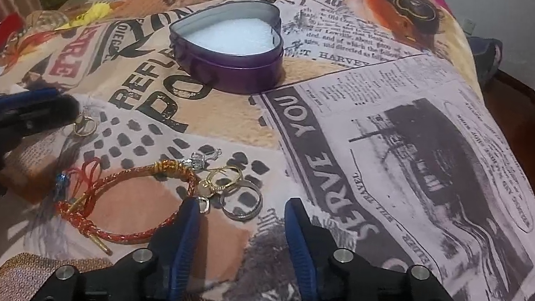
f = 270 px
Ignore everything else; how wide is the jewelry at (243,183)? Measure in centimeters. 2.3 centimetres.
what depth is the bedspread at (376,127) at
Measure in centimeters. 16.3 centimetres.
